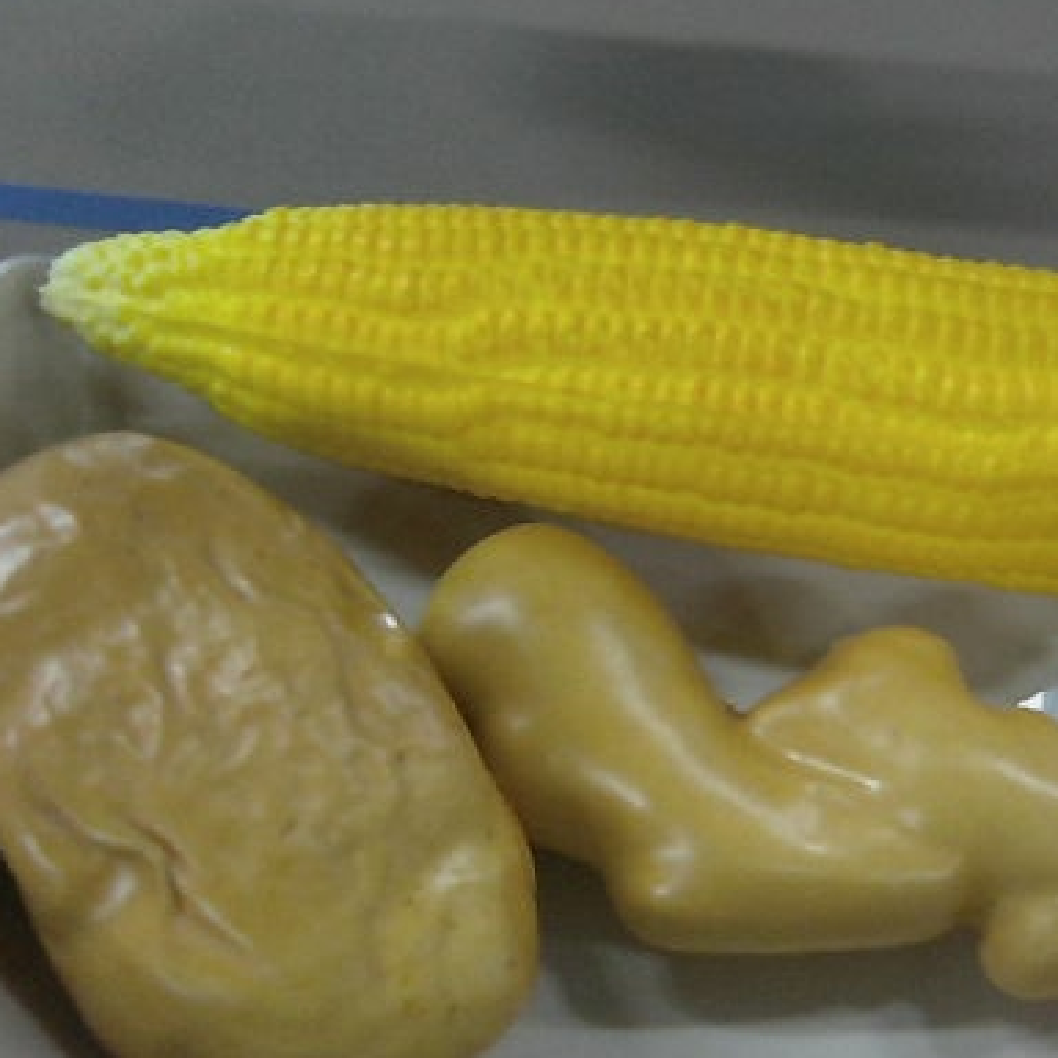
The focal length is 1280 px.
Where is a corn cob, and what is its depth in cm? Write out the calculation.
Location: (849, 403)
Opposite edges: (679, 533), (726, 225)
Span in the image = √((726 − 679)² + (533 − 225)²) = 312 px
Real span ≈ 4.6 cm
Distance = focal length × real span ÷ span in the image = 1280 × 4.6 ÷ 312 = 18.9 cm
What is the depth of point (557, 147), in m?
0.278
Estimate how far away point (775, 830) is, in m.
0.167
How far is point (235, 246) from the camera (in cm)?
18.0
